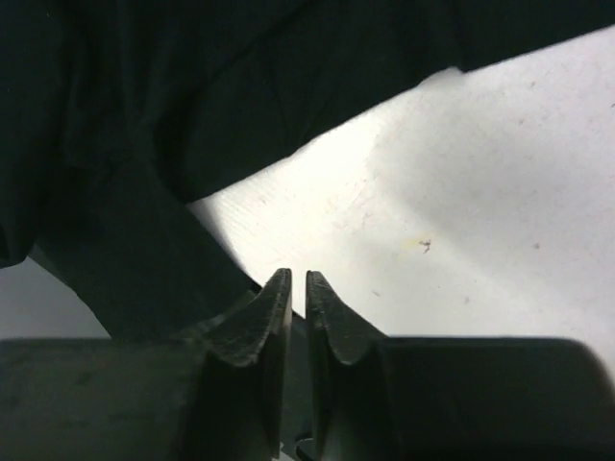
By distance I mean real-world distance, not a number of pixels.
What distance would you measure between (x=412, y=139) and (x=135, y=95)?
0.164 m

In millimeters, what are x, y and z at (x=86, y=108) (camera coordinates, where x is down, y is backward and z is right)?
(-78, -241, -141)

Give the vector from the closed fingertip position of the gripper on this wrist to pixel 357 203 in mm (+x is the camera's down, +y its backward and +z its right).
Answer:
(-35, -85, 35)

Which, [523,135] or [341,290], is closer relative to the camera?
[523,135]

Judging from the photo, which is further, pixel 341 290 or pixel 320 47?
pixel 341 290

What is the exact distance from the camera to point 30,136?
0.762ft

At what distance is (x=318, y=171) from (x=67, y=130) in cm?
16.5

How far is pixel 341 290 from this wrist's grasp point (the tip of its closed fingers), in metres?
0.121

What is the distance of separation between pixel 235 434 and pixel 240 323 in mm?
32

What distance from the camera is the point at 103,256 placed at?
1.060 ft

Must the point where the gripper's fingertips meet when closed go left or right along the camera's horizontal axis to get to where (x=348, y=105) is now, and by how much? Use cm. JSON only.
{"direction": "right", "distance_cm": 2.7}

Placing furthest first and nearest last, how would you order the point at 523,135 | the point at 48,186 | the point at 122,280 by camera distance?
the point at 122,280 → the point at 48,186 → the point at 523,135

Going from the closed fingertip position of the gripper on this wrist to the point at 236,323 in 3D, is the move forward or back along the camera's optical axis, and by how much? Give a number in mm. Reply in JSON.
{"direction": "back", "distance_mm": 61}

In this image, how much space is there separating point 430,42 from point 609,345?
0.204 metres

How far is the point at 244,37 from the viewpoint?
0.675 ft

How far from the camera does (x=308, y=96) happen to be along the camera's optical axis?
0.213 m

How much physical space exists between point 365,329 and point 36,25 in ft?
0.841

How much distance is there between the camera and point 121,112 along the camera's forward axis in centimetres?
24.8

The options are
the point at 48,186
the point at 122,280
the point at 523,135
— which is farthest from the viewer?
the point at 122,280

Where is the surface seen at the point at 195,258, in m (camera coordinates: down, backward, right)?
(0.023, -0.289, -0.084)

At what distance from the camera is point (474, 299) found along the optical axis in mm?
238

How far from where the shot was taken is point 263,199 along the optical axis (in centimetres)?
25.4

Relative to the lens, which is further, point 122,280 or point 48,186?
point 122,280

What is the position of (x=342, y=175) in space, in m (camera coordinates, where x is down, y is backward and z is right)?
(-0.033, -0.230, 0.022)

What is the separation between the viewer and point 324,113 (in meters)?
0.215

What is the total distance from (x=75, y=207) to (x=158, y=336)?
0.133m

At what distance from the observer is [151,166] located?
23.8 cm
